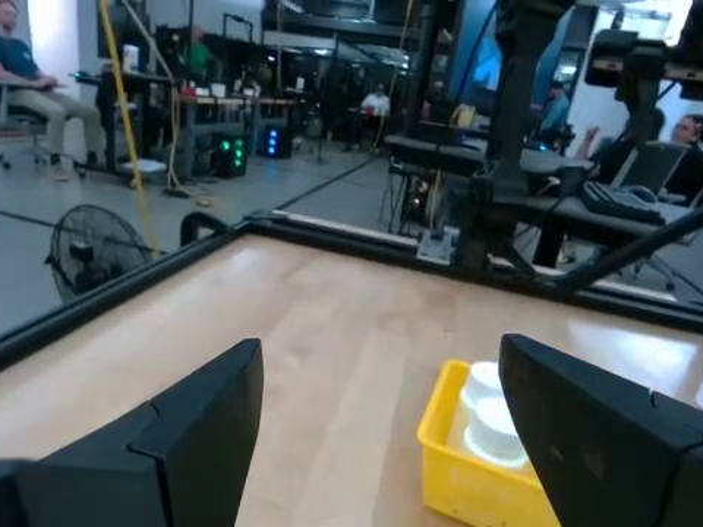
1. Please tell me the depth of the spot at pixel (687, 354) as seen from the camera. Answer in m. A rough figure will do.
0.6
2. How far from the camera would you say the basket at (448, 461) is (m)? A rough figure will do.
0.3
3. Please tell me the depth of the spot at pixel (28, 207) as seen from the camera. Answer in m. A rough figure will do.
2.9
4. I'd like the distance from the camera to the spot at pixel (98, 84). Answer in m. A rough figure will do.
3.6
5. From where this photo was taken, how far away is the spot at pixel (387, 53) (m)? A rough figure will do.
4.6
